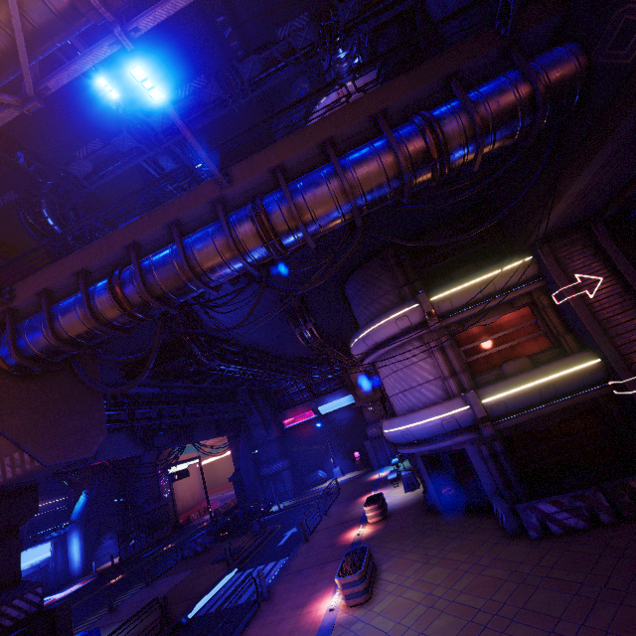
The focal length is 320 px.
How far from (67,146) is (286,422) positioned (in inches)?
1286

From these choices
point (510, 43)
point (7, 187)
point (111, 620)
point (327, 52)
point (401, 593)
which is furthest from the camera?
point (111, 620)

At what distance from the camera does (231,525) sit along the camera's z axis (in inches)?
1074

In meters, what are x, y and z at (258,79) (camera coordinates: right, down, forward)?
(-2.91, -11.77, 15.66)

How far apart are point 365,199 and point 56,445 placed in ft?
43.2

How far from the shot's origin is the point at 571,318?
500 inches

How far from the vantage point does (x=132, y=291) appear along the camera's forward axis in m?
9.59

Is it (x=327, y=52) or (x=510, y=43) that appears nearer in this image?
(x=510, y=43)

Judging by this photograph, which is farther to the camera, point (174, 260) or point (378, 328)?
point (378, 328)

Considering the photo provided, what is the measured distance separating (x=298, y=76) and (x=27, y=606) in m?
64.9

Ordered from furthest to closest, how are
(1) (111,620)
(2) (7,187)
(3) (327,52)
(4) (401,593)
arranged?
1. (1) (111,620)
2. (3) (327,52)
3. (2) (7,187)
4. (4) (401,593)

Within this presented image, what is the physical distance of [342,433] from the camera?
3688 centimetres

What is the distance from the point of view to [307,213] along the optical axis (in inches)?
345

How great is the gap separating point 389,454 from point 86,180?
31.9 m

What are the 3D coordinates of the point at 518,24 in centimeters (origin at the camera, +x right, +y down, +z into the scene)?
(490, -719, 779)

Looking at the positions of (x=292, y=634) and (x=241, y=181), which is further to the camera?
(x=292, y=634)

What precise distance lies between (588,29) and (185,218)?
1094 cm

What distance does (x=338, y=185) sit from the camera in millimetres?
8523

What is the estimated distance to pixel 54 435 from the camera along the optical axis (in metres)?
11.1

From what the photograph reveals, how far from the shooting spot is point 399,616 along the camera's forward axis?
29.2ft

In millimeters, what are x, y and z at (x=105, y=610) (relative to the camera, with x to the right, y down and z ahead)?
(-13260, 18291, 19875)

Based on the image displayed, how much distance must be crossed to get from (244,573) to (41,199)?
921 inches

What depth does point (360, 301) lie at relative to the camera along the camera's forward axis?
17219 millimetres
